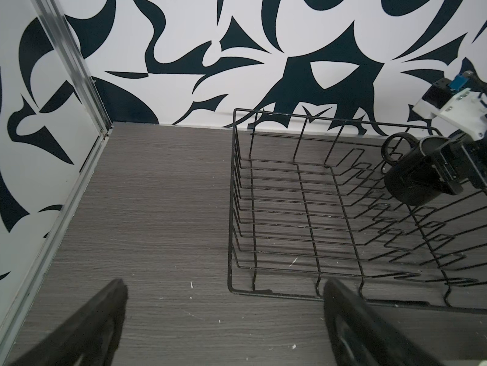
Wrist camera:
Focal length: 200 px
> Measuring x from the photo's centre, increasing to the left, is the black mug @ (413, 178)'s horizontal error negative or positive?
Negative
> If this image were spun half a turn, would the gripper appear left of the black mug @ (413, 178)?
No
